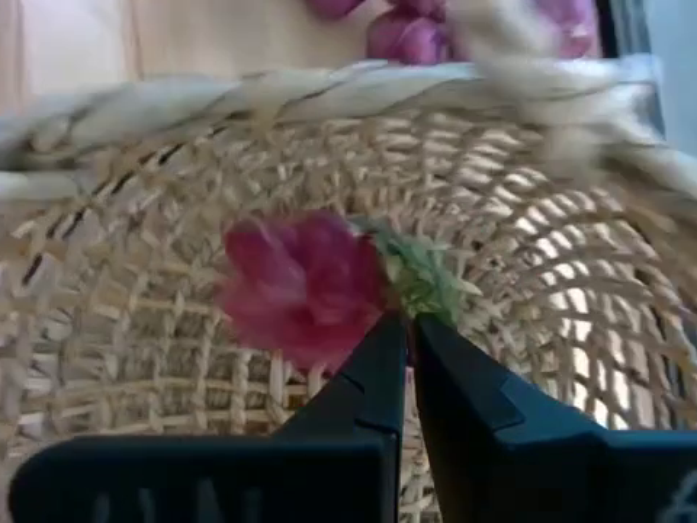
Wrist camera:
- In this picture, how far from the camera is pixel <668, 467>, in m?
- ~0.035 m.
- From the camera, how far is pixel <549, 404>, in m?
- ~0.063 m.
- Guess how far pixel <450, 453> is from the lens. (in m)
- ~0.075 m.
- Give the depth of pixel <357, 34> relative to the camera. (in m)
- ~0.312 m.
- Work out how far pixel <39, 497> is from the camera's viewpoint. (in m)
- ~0.037 m.
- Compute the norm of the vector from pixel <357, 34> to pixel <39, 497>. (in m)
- ~0.324 m.
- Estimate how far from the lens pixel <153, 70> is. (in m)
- ~0.274 m.
